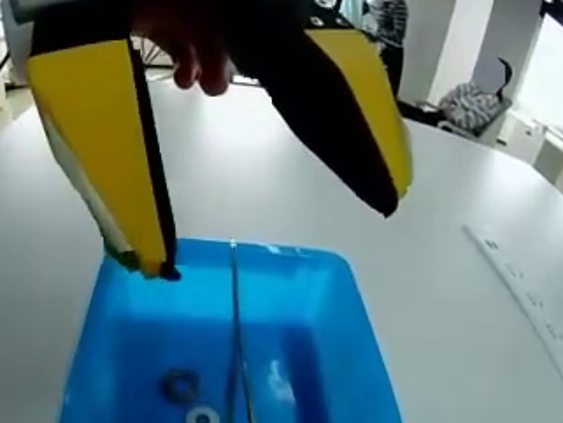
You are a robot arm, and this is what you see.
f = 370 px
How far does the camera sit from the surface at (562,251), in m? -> I'd estimate 0.450 m.
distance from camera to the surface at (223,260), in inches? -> Roughly 7.3 in from the viewpoint.
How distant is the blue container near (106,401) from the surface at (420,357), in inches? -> Looks like 7.4 in.
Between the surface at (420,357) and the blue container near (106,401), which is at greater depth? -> The surface at (420,357), I'd say.
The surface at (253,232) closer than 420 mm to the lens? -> yep
